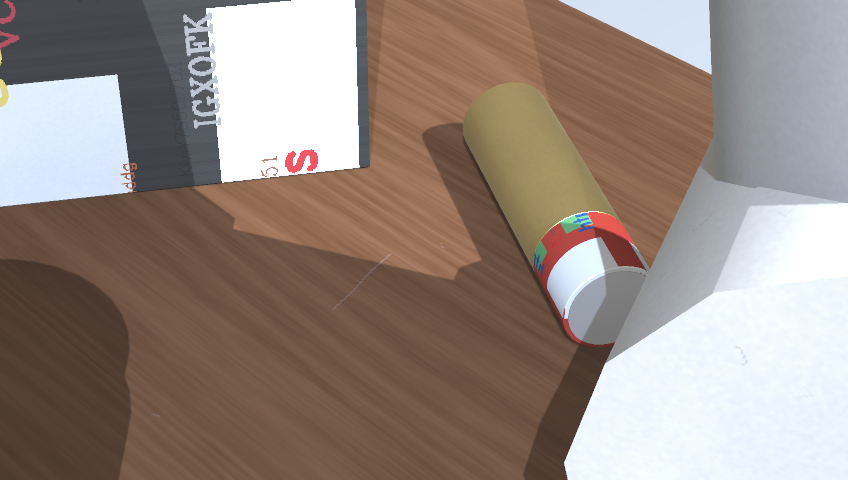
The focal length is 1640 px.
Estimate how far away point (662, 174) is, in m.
0.384
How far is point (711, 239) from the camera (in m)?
0.160
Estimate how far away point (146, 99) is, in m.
0.362
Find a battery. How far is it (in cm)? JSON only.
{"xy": [556, 212], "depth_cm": 34.0}
